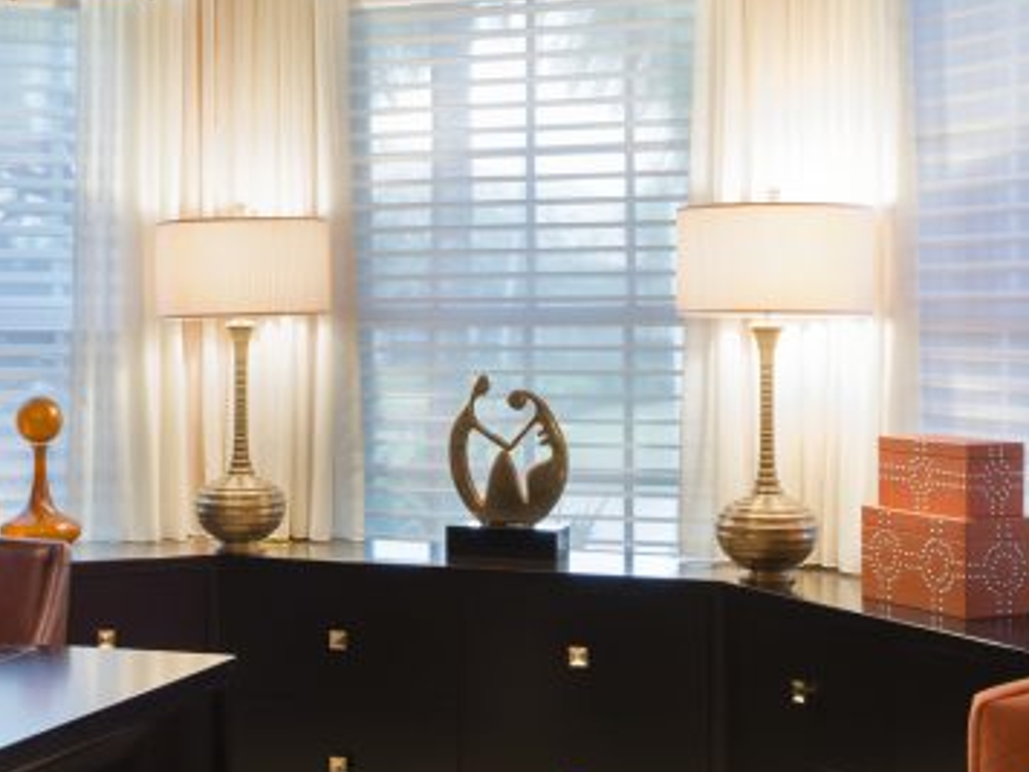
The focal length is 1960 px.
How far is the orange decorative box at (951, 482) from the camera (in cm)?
387.5
